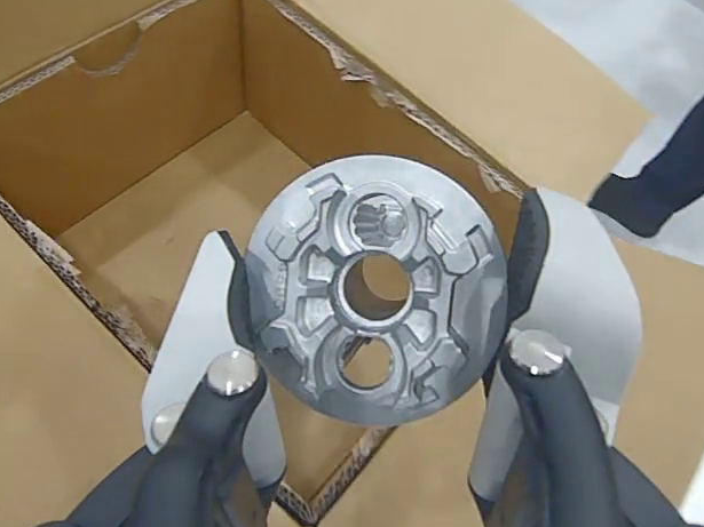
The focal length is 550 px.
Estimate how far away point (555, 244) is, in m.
0.100
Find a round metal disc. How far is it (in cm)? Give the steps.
Location: (309, 290)
Edges: (370, 156), (383, 427)
Size in the image = sqrt((383 - 370)^2 + (427 - 156)^2) = 271 px
Physical size ≈ 5.8 cm
Distance from the camera = focal length * physical size / size in the image = 550 * 5.8 / 271 = 11.8 cm
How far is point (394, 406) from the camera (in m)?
0.118
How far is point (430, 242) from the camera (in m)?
0.118
